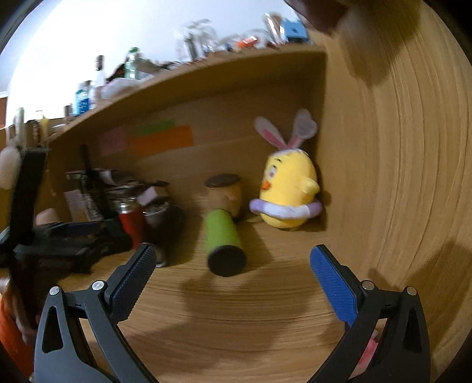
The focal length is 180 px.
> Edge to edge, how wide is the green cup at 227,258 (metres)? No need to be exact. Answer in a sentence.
Side to side, the width of the green cup at 227,258 is about 0.06 m.
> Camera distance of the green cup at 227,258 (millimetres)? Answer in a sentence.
Looking through the camera, the green cup at 227,258 is about 283 mm away.
